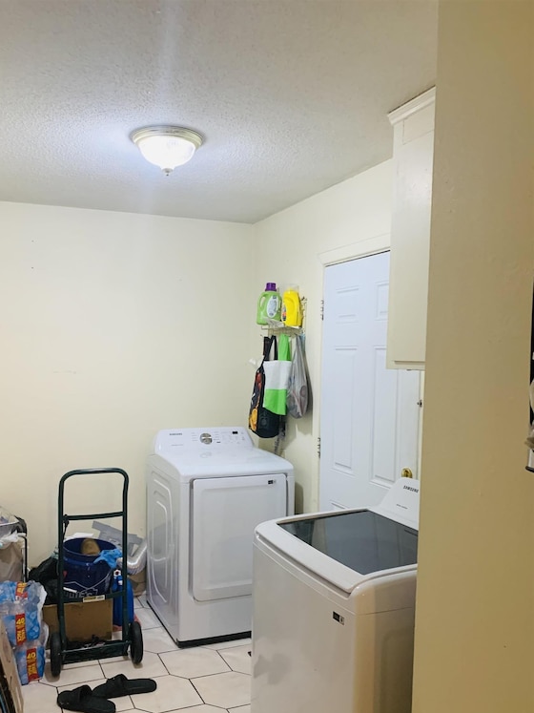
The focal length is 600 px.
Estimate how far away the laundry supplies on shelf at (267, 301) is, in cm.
353.7
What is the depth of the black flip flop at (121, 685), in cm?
274.2
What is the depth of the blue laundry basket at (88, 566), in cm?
308.6
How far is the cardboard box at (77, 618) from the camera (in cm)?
313.1
